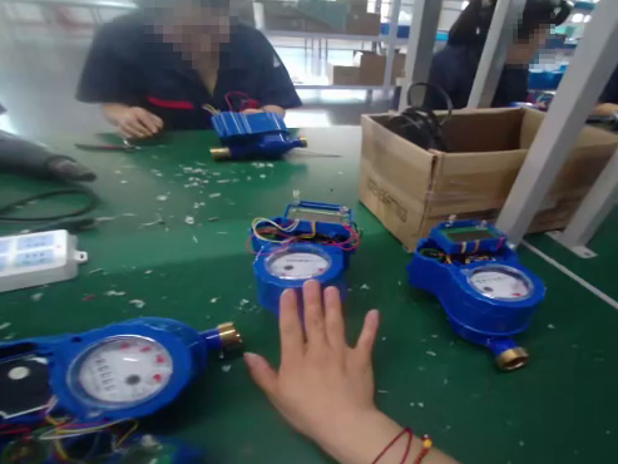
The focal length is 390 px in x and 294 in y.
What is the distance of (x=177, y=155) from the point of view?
35.16 inches

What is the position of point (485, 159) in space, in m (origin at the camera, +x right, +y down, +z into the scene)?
(0.203, -0.111, 0.421)

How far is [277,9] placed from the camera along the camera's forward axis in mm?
3871

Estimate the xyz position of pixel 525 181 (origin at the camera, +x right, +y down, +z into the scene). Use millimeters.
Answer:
(255, -80, 422)

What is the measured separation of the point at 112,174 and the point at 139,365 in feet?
2.012

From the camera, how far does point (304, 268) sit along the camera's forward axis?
15.27 inches

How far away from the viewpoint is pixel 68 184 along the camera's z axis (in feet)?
2.358

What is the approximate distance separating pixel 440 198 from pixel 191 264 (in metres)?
0.336

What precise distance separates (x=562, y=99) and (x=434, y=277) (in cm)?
26.8

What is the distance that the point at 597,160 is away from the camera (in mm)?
504

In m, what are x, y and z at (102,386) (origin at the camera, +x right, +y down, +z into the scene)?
(-0.140, 0.144, 0.293)

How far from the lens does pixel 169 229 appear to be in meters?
0.617

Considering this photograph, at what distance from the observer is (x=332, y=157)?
0.925 meters

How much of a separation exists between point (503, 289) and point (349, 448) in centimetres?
22.2

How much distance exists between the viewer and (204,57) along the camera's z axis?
97.1cm

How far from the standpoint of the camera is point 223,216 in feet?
2.121
